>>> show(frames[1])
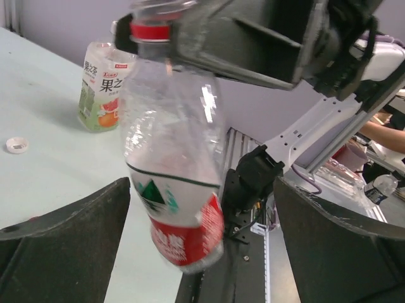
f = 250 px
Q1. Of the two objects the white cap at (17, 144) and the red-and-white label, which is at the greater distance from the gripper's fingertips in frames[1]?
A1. The white cap.

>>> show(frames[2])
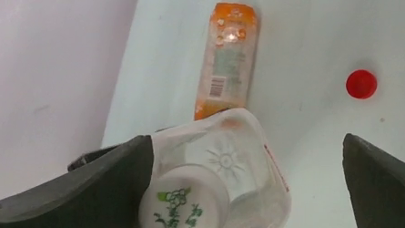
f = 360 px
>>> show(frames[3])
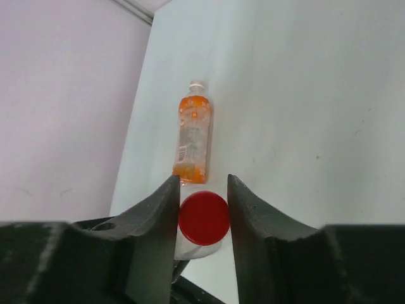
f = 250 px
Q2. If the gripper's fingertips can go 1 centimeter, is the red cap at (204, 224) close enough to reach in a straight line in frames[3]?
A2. No.

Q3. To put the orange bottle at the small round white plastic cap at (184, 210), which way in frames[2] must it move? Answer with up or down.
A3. Down.

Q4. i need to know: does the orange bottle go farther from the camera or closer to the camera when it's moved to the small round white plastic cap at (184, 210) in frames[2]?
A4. Closer.

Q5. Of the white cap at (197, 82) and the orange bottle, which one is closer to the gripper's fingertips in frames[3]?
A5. The orange bottle.

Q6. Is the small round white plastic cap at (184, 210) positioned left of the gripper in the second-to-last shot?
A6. Yes.

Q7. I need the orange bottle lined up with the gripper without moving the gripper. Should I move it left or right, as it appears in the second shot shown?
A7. Right.

